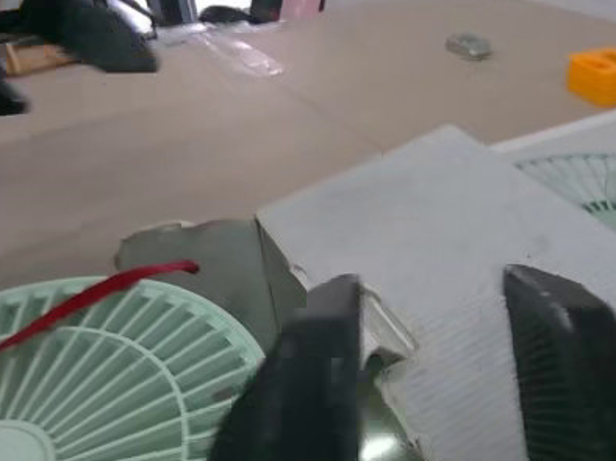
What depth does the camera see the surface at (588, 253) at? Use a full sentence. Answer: From where the picture was taken, the surface at (588, 253) is about 17.4 cm away.
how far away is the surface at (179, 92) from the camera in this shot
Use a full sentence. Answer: The distance from the camera to the surface at (179, 92) is 54.5 cm.
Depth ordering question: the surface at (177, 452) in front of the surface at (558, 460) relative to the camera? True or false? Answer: false
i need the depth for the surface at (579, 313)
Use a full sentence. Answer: The surface at (579, 313) has a depth from the camera of 7.4 cm.
